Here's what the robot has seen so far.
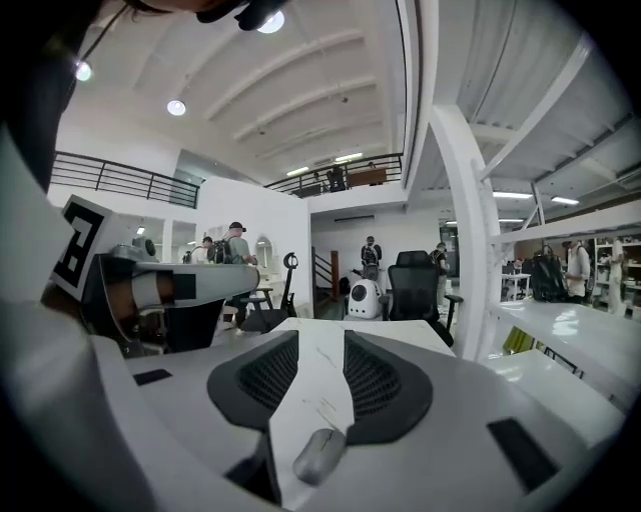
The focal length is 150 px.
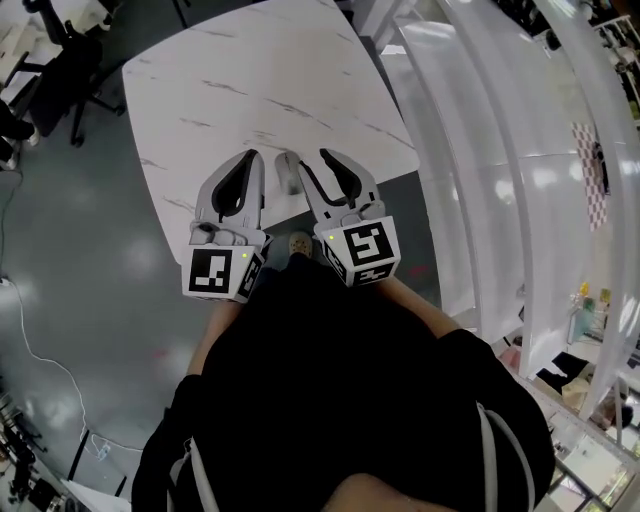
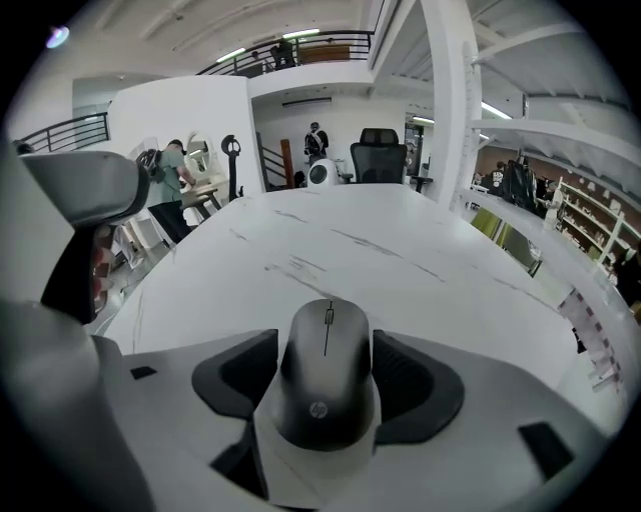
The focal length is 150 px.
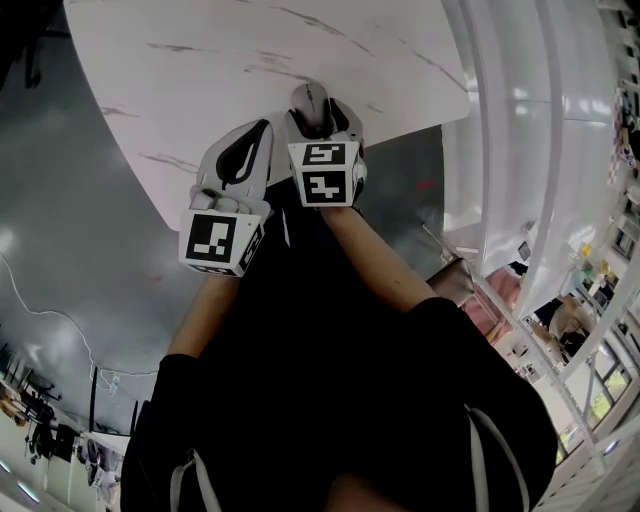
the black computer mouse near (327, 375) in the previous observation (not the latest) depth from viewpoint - 0.06 meters
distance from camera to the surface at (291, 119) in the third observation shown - 3.07 meters
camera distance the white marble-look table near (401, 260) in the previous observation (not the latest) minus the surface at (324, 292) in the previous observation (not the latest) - 0.03 meters
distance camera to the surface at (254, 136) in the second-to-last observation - 1.50 meters
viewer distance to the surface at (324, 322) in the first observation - 0.72 meters
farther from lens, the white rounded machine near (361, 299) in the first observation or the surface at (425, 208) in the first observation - the surface at (425, 208) in the first observation
